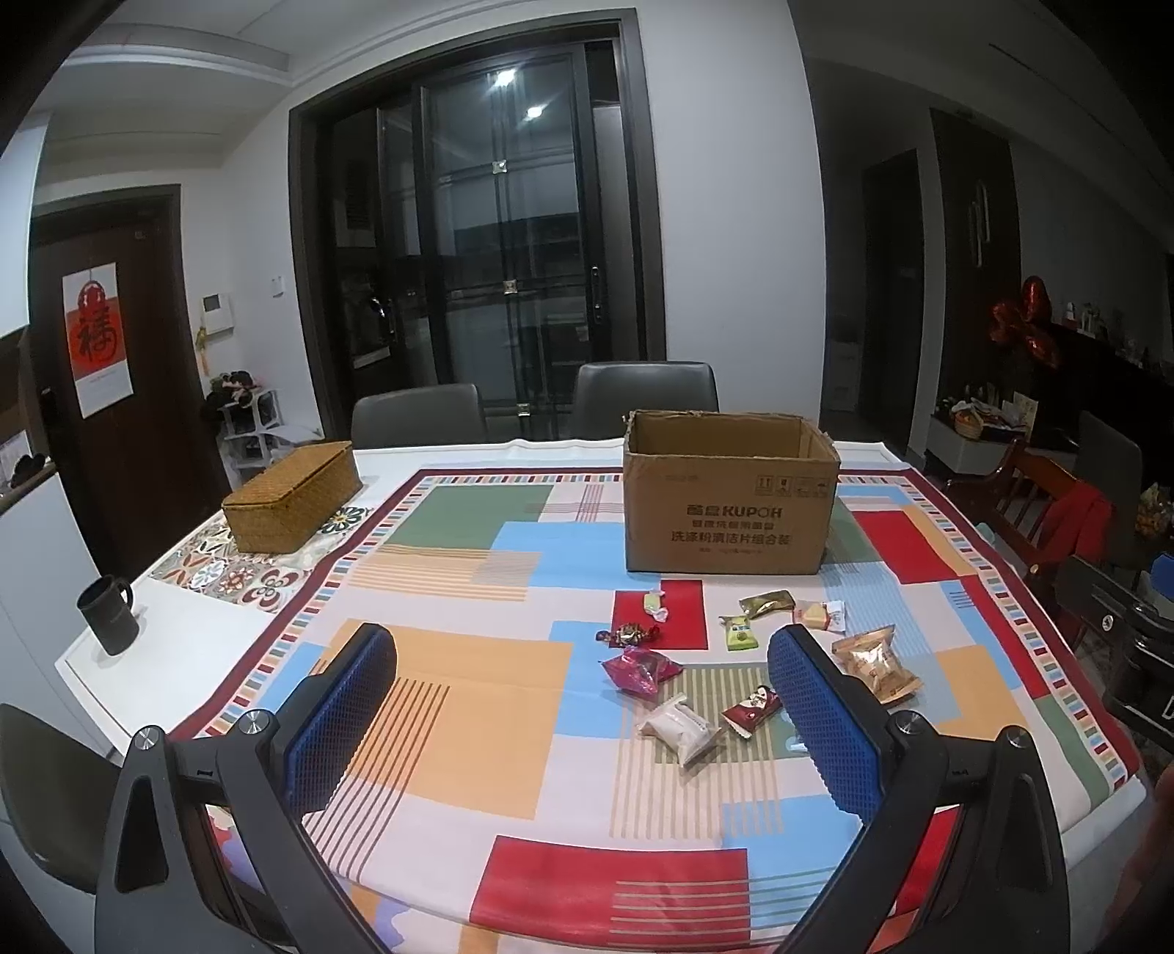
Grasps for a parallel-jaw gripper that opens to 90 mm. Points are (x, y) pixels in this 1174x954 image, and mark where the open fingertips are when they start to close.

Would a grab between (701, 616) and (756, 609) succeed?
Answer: No

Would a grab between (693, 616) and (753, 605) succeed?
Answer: No

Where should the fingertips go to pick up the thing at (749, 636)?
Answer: [[714, 635], [760, 631]]

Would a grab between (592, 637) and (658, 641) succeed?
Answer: No

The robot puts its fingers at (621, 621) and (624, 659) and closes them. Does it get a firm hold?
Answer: Yes

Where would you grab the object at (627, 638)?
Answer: [[620, 663], [630, 617]]

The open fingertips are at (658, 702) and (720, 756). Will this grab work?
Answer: No

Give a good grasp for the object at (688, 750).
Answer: [[641, 755], [710, 713]]

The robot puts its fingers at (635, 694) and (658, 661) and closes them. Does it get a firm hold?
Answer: No

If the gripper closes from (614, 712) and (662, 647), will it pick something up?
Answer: Yes

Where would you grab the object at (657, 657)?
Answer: [[591, 674], [682, 674]]

